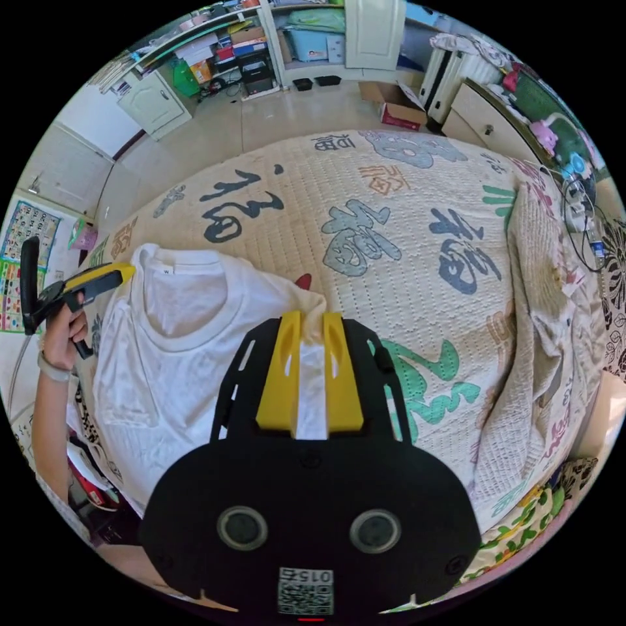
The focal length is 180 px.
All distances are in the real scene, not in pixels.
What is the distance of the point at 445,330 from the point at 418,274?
64 millimetres

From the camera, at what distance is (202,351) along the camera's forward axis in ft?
0.578

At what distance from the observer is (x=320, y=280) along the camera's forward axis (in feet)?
0.561

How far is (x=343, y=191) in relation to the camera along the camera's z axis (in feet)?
0.563

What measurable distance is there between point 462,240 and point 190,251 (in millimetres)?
318

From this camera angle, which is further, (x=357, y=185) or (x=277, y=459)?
(x=357, y=185)

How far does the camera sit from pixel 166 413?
0.177 meters

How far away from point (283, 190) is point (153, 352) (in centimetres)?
25.7

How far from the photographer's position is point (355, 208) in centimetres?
17.0

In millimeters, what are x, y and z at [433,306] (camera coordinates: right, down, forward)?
(121, -12, 162)

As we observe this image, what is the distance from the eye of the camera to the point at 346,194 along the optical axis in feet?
0.562

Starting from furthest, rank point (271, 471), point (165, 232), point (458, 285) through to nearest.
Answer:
point (165, 232), point (458, 285), point (271, 471)

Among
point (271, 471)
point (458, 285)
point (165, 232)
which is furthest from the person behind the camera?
point (165, 232)

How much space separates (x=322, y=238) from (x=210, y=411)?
0.733 feet

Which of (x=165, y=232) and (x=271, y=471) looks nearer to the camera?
(x=271, y=471)

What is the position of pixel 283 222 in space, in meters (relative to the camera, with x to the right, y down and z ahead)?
(-0.032, -0.100, 0.176)

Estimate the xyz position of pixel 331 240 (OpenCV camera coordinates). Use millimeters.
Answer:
(17, -77, 172)

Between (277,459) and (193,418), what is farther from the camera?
(193,418)

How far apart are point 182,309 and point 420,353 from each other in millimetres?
261

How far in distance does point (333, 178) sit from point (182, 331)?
9.70 inches

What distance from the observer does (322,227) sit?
17.2cm

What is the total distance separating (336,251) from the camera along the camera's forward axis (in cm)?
17.1

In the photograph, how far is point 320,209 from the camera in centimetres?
17.3
